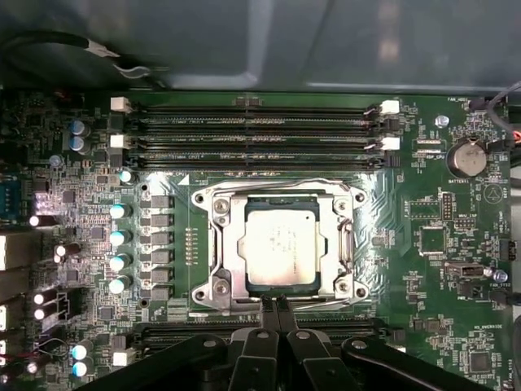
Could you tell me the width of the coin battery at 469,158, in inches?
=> 0.9 inches
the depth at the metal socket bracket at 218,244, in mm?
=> 186 millimeters
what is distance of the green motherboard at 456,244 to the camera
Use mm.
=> 198 millimeters
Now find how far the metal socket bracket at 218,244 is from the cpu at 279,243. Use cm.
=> 3.5 centimeters
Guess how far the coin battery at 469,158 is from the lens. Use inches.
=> 7.6 inches
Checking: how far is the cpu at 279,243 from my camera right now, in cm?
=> 18.5 centimeters
